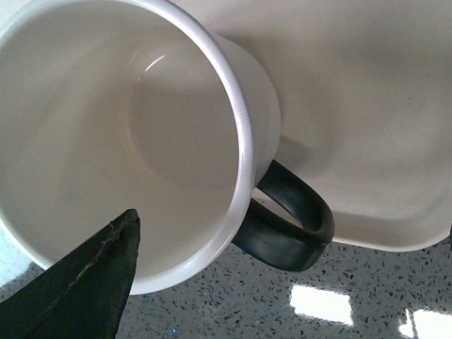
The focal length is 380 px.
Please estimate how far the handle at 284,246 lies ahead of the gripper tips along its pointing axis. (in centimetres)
Approx. 1.1 cm.
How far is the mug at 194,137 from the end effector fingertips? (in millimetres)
Approx. 108 mm.
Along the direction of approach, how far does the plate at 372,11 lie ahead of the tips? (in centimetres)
Approx. 10.5 cm.
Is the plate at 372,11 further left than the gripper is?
No.
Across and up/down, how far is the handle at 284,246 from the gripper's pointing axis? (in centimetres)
0.2 cm left, 2.0 cm down.
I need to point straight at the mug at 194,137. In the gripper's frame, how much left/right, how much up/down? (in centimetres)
4.5 cm left, 2.9 cm down.
